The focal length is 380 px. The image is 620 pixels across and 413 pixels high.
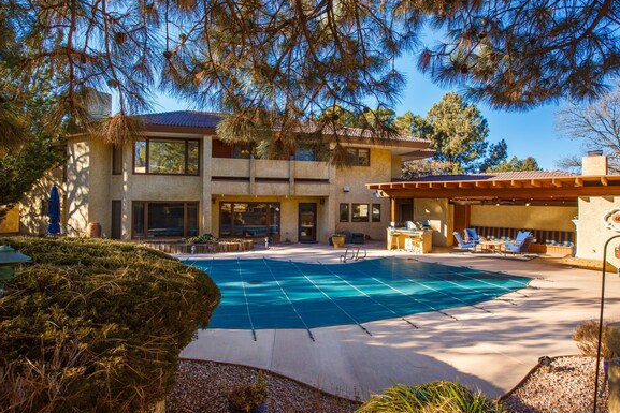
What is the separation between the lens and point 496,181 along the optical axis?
15.2 m

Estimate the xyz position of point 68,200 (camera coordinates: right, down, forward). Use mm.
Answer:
(-12557, -340, 19559)

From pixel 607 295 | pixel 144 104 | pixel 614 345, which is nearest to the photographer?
pixel 614 345

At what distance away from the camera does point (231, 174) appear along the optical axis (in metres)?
19.7

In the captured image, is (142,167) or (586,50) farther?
(142,167)

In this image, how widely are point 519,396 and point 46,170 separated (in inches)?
811

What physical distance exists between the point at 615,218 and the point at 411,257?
7.25 metres

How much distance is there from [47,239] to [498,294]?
34.5 ft

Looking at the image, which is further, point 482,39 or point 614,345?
point 482,39

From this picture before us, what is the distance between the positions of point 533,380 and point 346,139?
4.34 m

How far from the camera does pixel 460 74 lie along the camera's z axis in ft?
19.9

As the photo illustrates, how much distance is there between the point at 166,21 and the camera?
5.29 meters

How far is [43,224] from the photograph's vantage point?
21.1 metres

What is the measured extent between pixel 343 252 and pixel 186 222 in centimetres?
817

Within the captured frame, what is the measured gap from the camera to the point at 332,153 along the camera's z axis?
620 cm

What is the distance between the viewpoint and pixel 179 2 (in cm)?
503

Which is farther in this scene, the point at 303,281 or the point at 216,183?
the point at 216,183

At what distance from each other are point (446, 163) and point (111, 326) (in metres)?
41.9

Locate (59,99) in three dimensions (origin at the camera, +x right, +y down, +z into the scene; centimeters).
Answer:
(-333, -143, 498)

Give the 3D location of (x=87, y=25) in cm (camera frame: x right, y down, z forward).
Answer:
(-291, -238, 489)

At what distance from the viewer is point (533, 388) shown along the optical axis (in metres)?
5.09

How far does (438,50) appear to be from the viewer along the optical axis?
609cm

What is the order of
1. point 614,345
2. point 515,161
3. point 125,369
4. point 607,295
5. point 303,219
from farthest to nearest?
point 515,161 > point 303,219 > point 607,295 > point 614,345 > point 125,369
